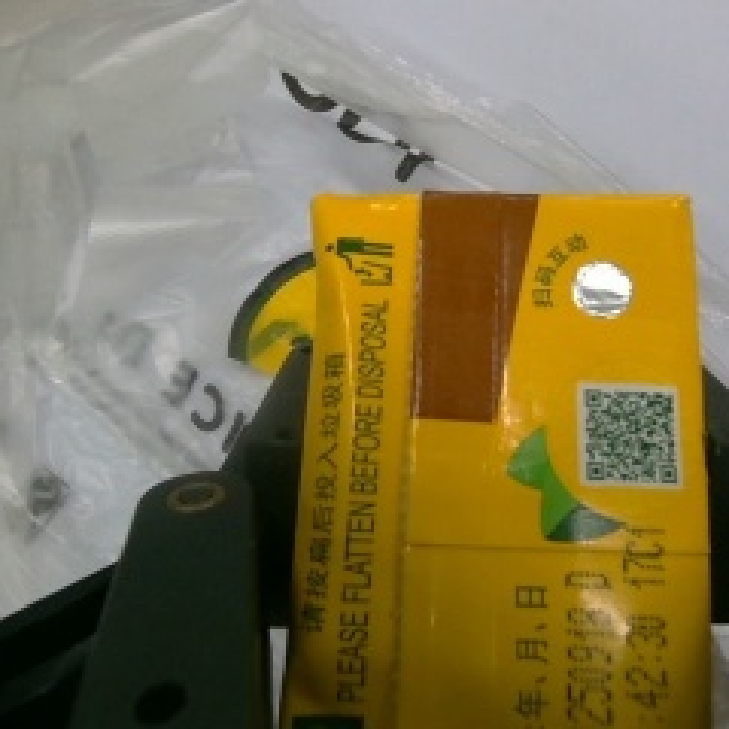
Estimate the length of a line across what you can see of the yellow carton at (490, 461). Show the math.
True span ≈ 4.6 cm
Edge pixels: (305, 461), (703, 461)
Span in pixels = 703 - 305 = 398 px
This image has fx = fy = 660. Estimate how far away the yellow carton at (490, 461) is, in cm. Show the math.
Distance = focal length · true span / span in pixels = 660 · 4.6 / 398 = 7.6 cm
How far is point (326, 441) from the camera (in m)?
0.08
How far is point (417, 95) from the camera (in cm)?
18.9
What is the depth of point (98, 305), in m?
0.22
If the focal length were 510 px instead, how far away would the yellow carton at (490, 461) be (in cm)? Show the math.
Distance = focal length · true span / span in pixels = 510 · 4.6 / 398 = 5.9 cm
